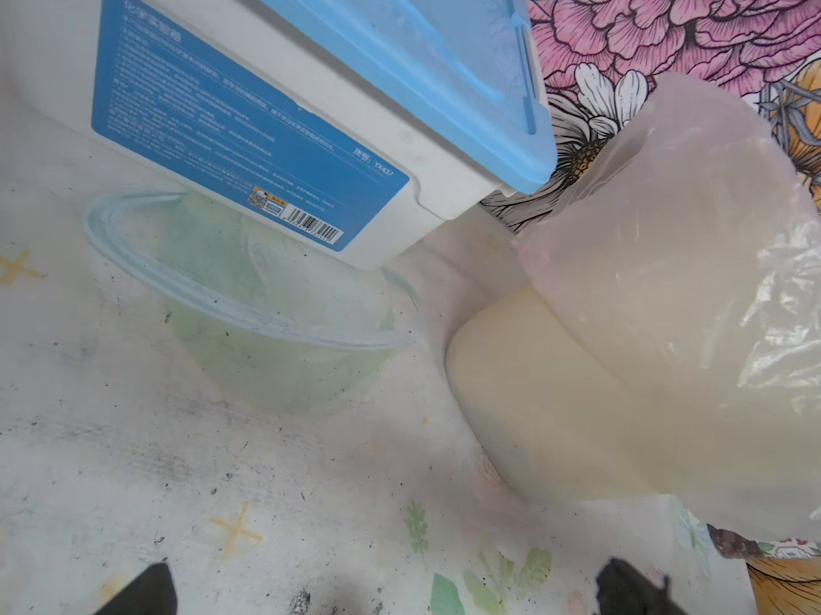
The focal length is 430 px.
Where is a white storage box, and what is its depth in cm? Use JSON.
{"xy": [348, 121], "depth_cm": 25.1}
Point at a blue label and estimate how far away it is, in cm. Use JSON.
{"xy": [186, 107], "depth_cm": 25.0}
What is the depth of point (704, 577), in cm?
57.4
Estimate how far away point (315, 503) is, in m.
0.292
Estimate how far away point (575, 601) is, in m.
0.411
